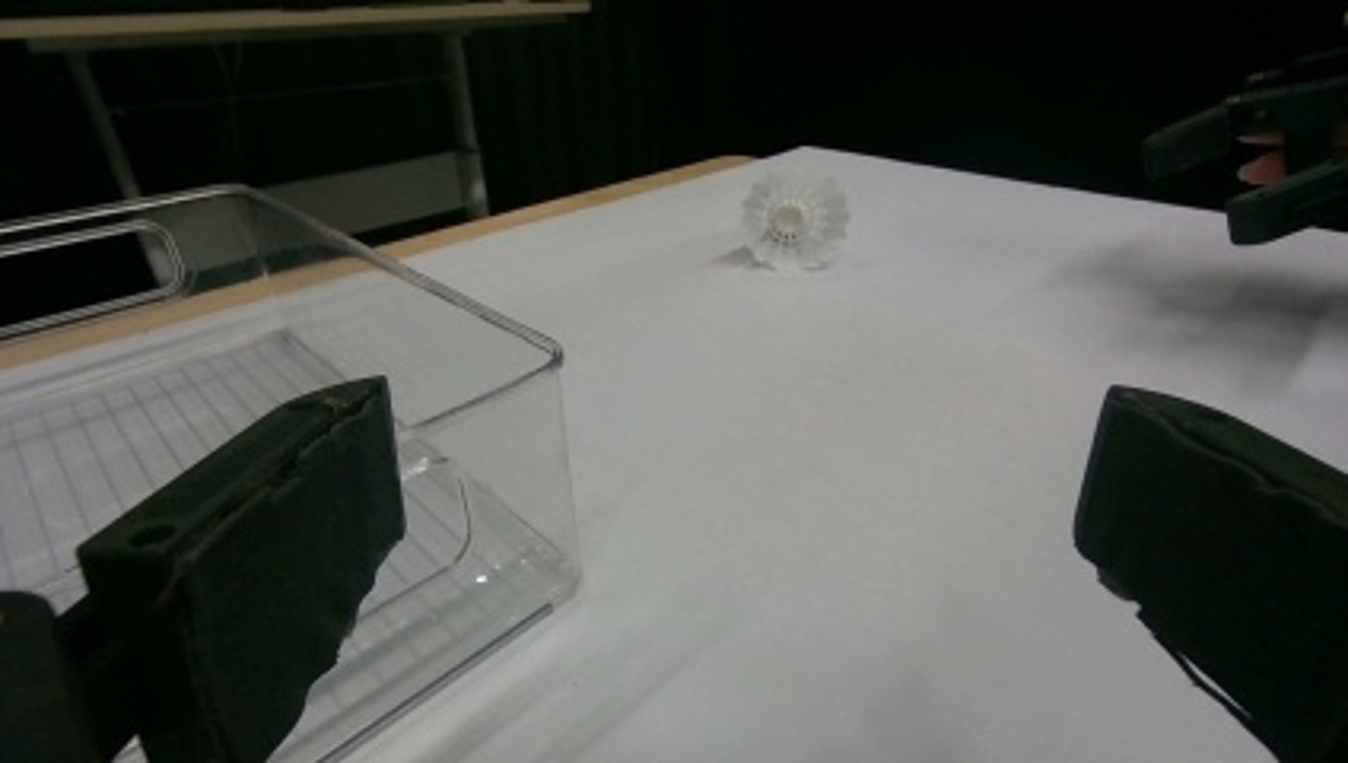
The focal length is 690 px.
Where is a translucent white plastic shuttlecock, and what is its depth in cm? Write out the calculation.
Position in the image: (799, 201)
Opposite edges: (742, 220), (847, 220)
Apparent size = 847 - 742 = 105 px
Actual size ≈ 6.5 cm
Depth = focal length · actual size / apparent size = 690 · 6.5 / 105 = 42.7 cm
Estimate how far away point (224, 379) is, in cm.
31.3
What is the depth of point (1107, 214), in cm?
51.8
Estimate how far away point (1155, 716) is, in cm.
16.9
